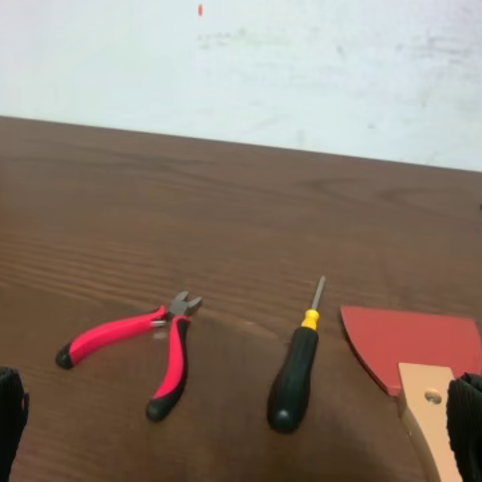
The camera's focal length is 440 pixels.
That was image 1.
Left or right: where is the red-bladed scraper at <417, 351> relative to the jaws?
right
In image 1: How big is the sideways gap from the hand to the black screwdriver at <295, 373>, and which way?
3.6 cm right
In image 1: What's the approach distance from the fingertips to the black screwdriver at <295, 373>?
about 14.0 cm
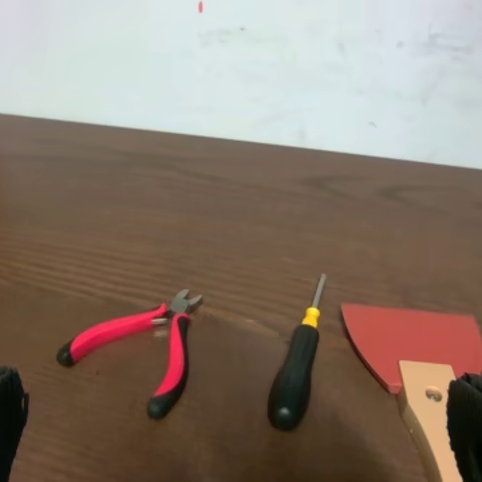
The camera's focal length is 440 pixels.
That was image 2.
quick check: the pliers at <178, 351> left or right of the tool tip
left
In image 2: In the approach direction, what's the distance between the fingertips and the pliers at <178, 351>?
about 15.5 cm
